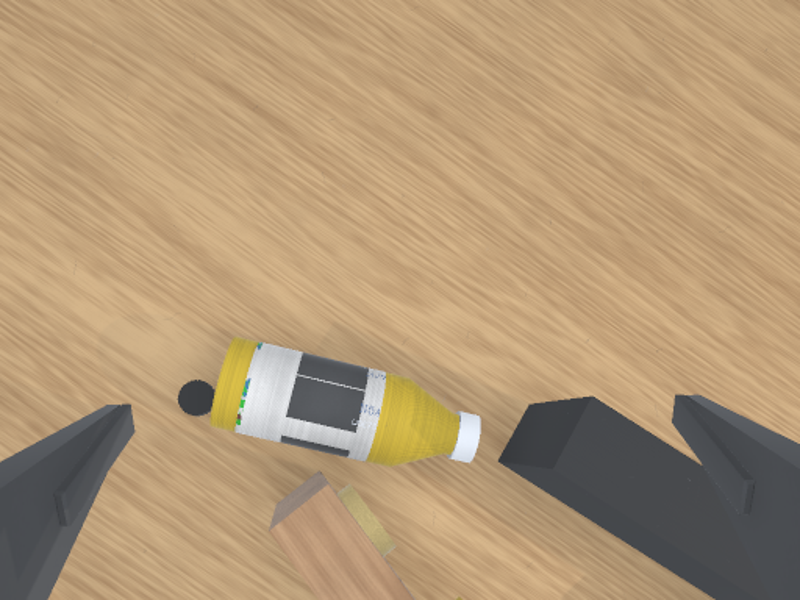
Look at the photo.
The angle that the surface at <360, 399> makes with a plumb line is 76°.
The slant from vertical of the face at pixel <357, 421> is 77°.
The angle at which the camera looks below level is 77°.
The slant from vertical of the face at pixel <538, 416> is 0°.
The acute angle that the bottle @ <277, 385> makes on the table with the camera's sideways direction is 13°.
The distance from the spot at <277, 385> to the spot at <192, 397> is 7 centimetres.
